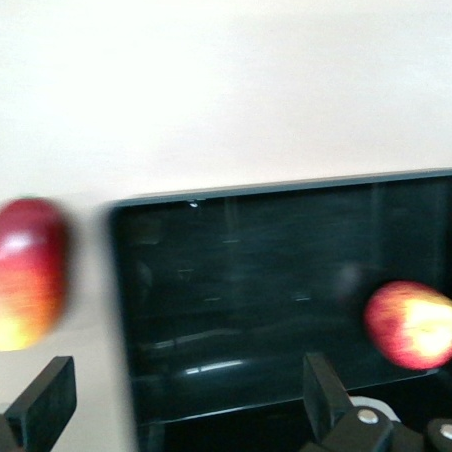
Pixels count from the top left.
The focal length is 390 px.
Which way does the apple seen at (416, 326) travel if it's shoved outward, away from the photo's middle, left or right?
right
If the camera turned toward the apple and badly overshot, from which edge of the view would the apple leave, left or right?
left
